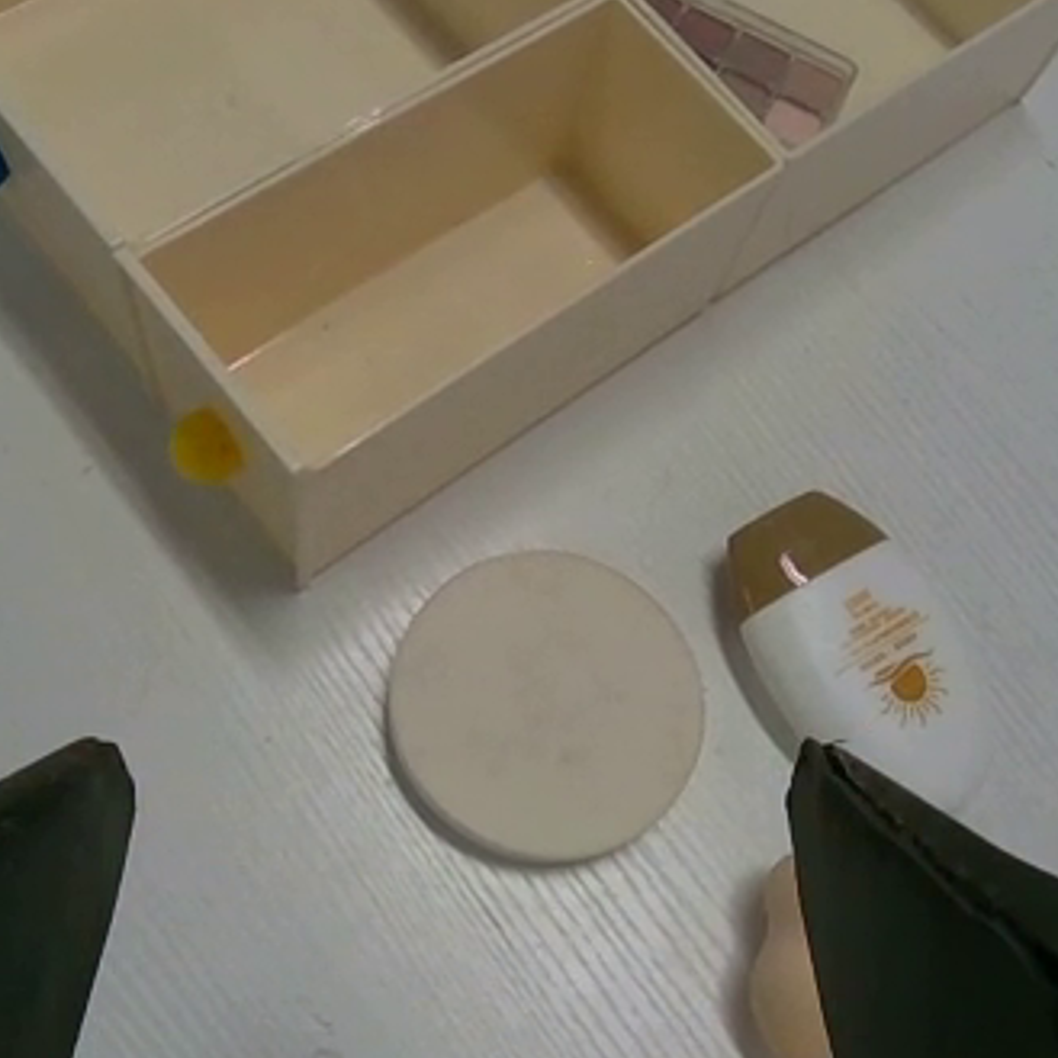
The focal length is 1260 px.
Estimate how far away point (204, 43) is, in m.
0.413
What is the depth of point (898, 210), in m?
0.439
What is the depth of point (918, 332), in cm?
42.3
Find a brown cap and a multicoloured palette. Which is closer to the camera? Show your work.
Brown cap: pixel (815, 532), depth ≈ 36.6 cm
Multicoloured palette: pixel (792, 85), depth ≈ 43.7 cm
Depths: 36.6 < 43.7
Closer to the camera: brown cap
